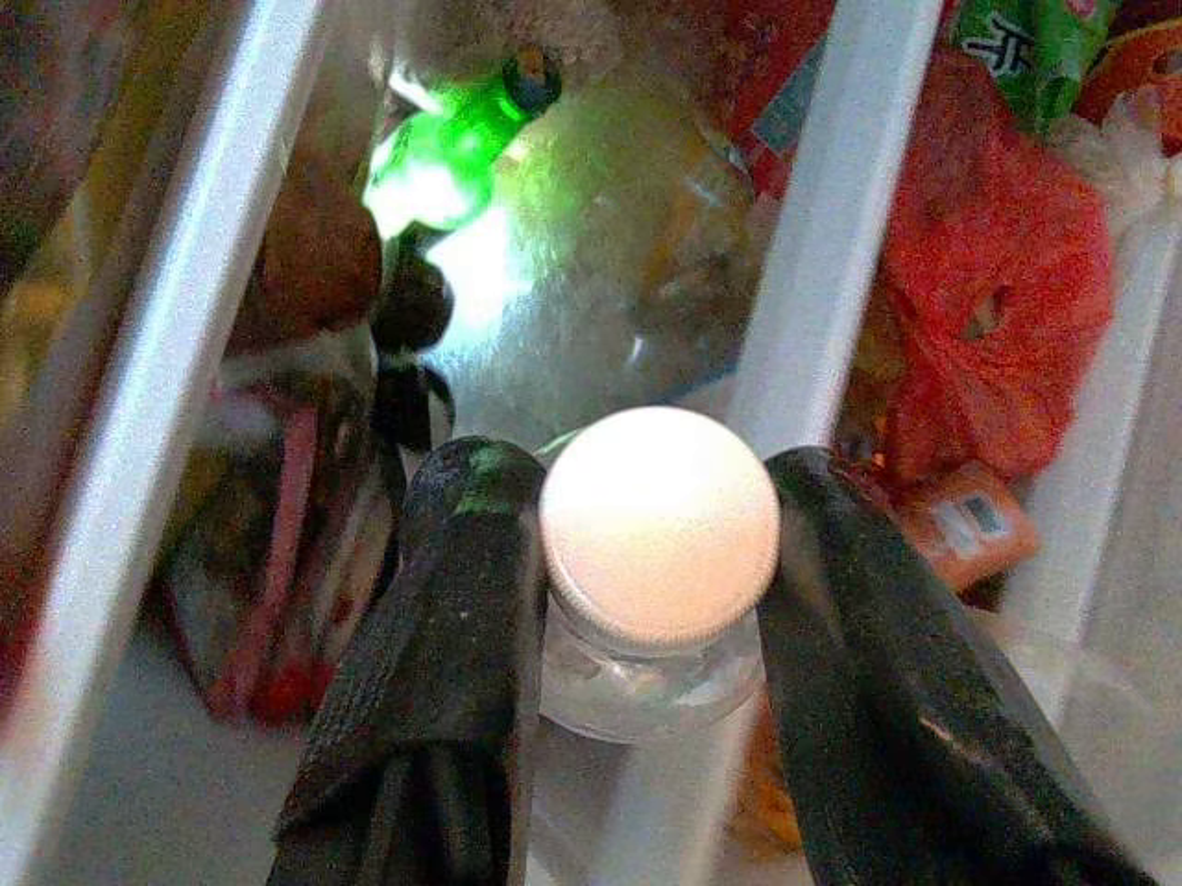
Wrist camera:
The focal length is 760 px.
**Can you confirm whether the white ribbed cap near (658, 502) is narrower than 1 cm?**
no

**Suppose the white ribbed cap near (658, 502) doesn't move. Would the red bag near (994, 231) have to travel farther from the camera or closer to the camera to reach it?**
closer

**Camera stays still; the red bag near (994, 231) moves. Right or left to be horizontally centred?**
left

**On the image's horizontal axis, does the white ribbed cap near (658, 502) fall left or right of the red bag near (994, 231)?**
left

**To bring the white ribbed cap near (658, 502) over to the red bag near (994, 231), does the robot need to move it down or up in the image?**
up

